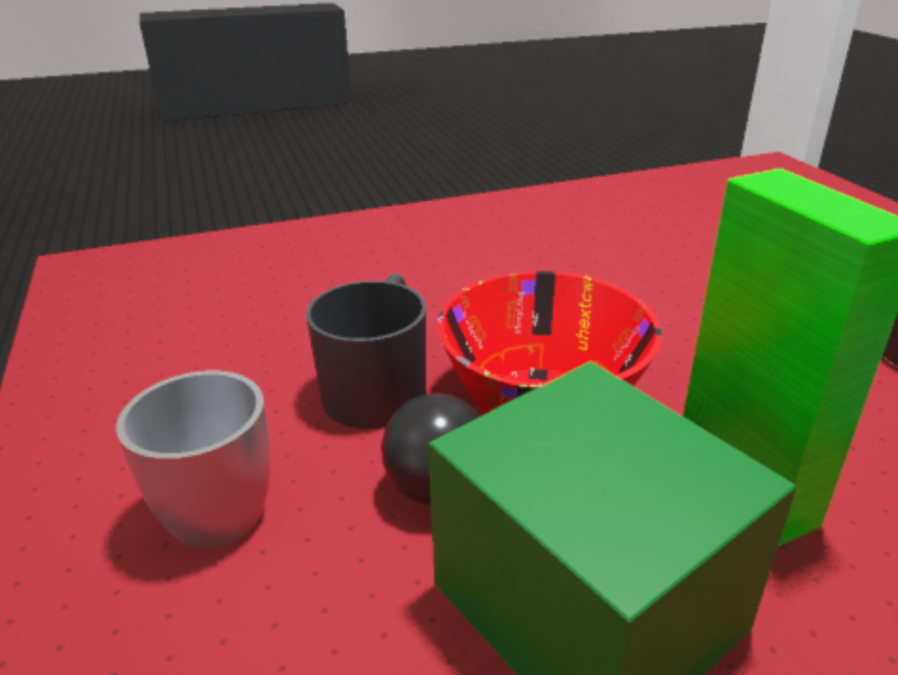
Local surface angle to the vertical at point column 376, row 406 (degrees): 3
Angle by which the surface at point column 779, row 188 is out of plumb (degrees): 89
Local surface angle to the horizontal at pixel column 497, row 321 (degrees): 66
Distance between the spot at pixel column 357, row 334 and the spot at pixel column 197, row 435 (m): 0.126
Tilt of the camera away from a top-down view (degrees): 57
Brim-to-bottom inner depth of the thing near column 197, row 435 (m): 0.059
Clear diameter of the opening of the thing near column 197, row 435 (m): 0.059
